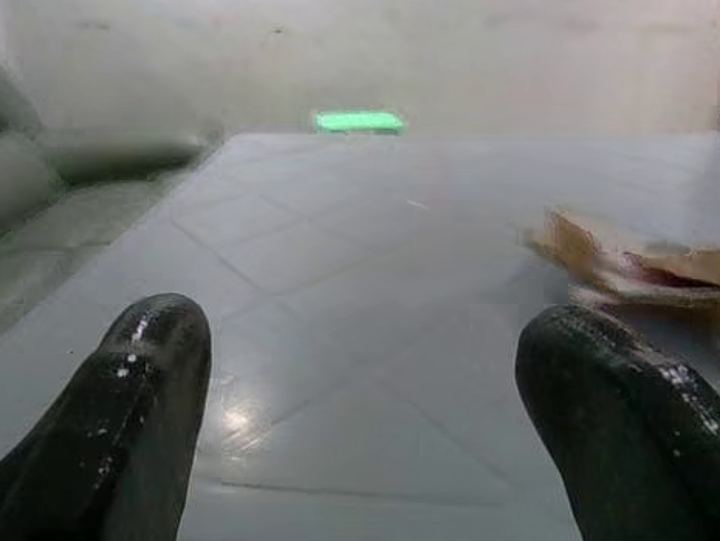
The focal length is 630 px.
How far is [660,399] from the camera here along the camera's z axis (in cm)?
7.3

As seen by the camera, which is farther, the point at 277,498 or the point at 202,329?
the point at 277,498

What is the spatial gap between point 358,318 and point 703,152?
71.2 centimetres

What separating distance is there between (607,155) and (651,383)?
34.03 inches

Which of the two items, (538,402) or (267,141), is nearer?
(538,402)

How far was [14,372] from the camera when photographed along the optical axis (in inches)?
12.65

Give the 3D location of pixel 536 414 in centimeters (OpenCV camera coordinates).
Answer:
(2.8, 2.3, 10.2)

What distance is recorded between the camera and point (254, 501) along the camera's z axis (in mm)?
236

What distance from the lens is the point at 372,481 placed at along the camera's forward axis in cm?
24.6

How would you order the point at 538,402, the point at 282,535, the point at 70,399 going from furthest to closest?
the point at 282,535 > the point at 538,402 > the point at 70,399

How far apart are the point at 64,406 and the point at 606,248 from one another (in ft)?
1.28

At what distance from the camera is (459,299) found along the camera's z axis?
40.0cm

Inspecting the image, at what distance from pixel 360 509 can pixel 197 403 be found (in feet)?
0.51

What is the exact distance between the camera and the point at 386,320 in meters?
0.38

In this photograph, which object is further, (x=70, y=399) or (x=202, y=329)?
(x=202, y=329)

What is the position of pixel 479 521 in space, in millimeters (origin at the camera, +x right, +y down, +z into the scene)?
(42, 90, 228)

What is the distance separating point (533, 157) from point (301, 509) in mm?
716

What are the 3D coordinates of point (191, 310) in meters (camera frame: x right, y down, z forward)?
(-0.028, 0.007, 0.101)

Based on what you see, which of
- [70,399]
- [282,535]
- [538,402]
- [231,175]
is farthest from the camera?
[231,175]

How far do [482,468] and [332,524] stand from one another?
2.59 inches

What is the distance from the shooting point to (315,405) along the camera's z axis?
0.964ft

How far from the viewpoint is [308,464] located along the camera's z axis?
25.6 centimetres

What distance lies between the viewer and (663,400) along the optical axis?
0.239 feet
